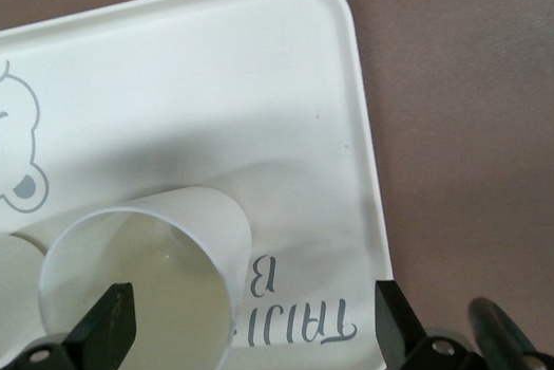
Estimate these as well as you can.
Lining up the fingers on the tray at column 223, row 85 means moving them two centimetres left and eight centimetres up.
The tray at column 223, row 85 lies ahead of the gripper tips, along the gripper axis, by seven centimetres.
